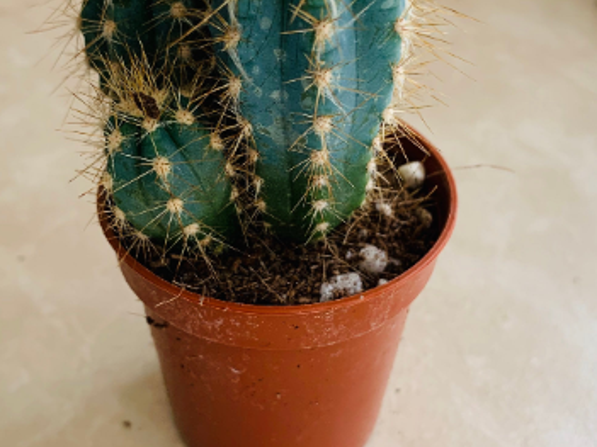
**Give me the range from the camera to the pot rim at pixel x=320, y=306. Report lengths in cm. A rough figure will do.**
27 centimeters

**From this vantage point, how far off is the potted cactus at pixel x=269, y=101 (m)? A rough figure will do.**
0.27 meters

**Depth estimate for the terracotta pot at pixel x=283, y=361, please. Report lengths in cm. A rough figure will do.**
28 centimeters

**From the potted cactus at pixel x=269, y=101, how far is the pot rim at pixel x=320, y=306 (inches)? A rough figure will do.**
2 inches

